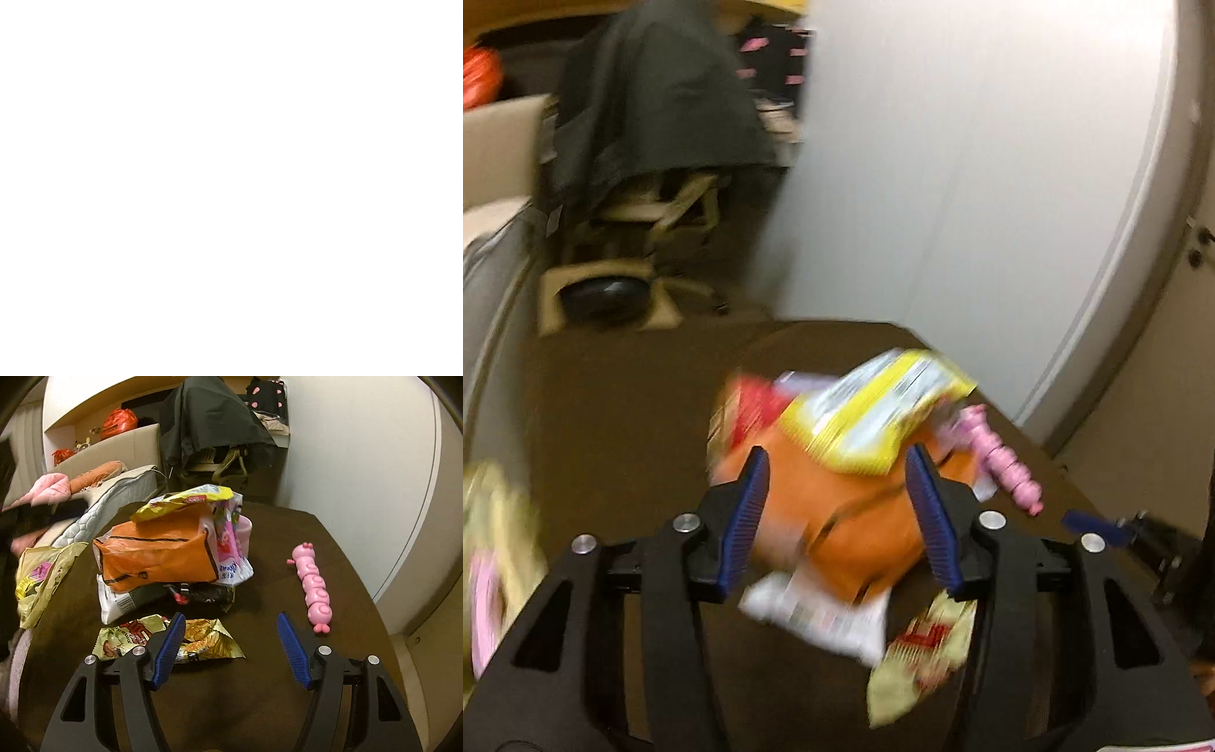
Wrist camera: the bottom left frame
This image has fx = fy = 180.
the wrappers at <162, 552> or the spot at <164, 487> nearer camera:
the wrappers at <162, 552>
the spot at <273, 616>/the spot at <352, 567> farther from lens:
the spot at <352, 567>
depth of the spot at <213, 441>:
757 mm
the spot at <142, 570> camera depth:
161 mm
camera proximity the spot at <318, 530> vs the spot at <304, 701>:
the spot at <304, 701>
